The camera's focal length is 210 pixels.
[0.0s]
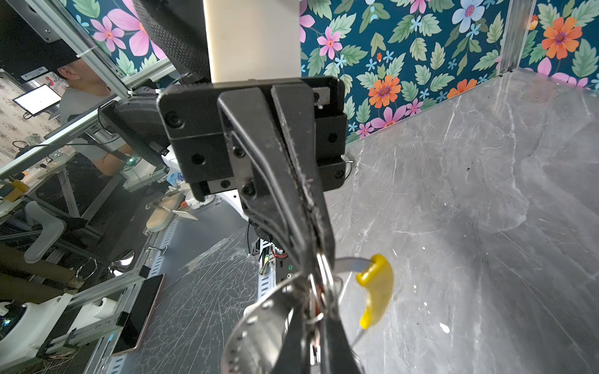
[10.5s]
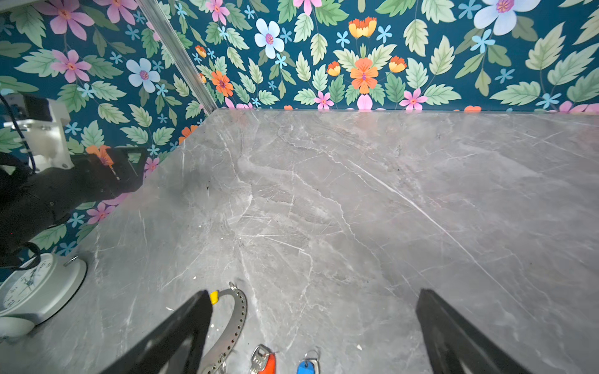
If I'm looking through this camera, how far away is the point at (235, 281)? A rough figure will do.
Somewhere near 34 centimetres.
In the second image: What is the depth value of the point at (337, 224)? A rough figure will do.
It's about 37 centimetres away.
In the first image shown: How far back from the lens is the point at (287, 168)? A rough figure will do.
Estimated at 7 centimetres.
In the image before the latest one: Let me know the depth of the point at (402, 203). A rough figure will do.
I'd estimate 47 centimetres.
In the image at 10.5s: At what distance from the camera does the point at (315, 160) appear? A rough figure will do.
Estimated at 48 centimetres.
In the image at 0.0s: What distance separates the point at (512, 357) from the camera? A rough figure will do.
27 centimetres, roughly.
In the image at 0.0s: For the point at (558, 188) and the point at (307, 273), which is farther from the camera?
Looks like the point at (558, 188).
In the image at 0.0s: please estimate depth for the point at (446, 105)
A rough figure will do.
I'd say 62 centimetres.
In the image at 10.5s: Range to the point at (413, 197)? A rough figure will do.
Its depth is about 37 centimetres.
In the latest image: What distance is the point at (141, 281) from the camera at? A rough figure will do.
Looks like 38 centimetres.
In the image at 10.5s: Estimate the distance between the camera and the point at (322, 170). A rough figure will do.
About 46 centimetres.
